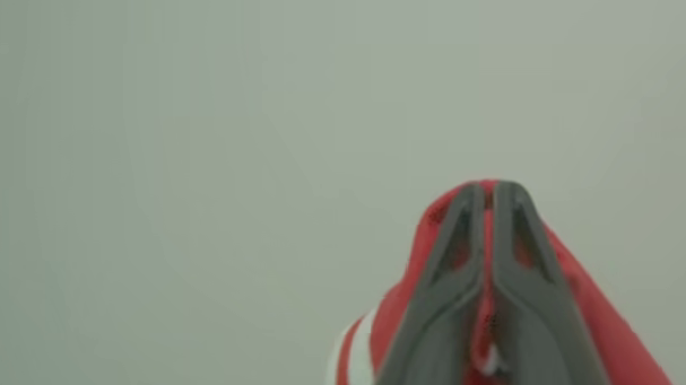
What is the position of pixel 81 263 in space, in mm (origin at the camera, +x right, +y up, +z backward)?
(-221, -62, -541)

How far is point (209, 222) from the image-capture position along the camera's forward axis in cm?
52.7

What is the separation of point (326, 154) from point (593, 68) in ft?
0.875

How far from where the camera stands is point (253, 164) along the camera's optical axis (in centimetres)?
51.3

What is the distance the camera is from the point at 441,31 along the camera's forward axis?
495mm

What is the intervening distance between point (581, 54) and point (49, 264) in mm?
514

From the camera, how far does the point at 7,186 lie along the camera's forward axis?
0.541m

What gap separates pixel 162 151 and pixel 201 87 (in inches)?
2.55

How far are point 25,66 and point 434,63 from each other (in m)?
0.350

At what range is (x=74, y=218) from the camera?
21.18 inches

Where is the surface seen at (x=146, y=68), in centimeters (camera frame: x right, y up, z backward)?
(-16.5, 10.8, -52.4)

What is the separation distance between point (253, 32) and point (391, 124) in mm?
146

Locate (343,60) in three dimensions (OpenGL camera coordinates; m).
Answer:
(0.002, 0.118, -0.505)

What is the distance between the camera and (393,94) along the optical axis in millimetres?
501

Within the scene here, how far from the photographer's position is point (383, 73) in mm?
501

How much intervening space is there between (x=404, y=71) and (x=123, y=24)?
0.245 metres

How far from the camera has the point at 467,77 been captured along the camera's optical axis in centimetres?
50.3

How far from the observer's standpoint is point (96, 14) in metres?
0.531
